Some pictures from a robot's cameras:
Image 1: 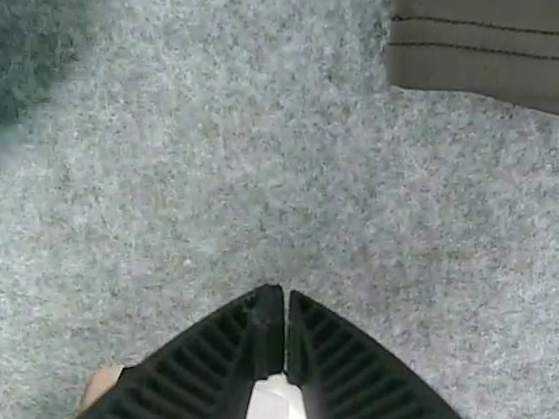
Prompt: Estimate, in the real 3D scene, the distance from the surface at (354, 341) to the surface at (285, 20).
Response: They're about 120 millimetres apart.

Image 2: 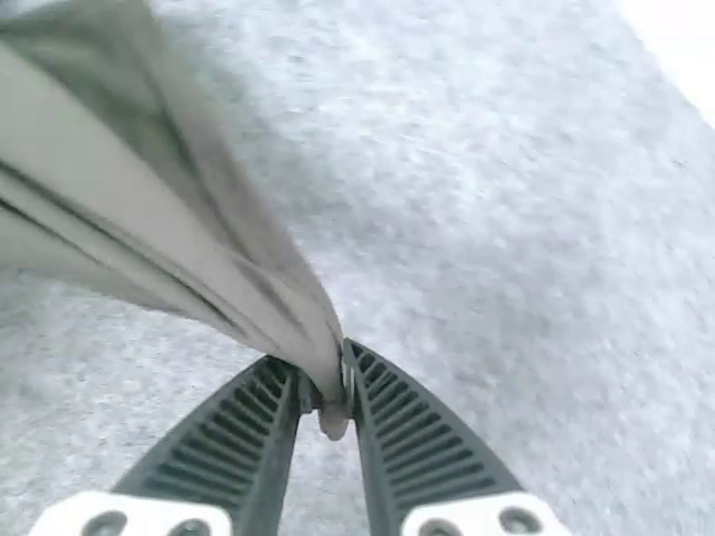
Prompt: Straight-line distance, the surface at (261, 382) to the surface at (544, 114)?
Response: Best guess: 295 millimetres.

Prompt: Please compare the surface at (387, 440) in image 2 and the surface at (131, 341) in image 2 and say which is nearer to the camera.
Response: The surface at (387, 440) in image 2 sits closer.

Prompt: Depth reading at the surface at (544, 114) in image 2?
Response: Depth: 338 millimetres.

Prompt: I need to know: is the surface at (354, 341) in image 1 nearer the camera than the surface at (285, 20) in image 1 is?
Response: Yes

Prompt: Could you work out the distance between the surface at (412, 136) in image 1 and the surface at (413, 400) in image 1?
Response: About 126 millimetres, straight-line.

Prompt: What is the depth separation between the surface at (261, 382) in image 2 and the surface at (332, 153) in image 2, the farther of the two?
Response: About 187 millimetres further away.

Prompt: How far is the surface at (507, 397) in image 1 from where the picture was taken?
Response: 240 millimetres.

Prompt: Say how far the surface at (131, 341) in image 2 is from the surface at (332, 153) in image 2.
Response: The distance is about 155 millimetres.

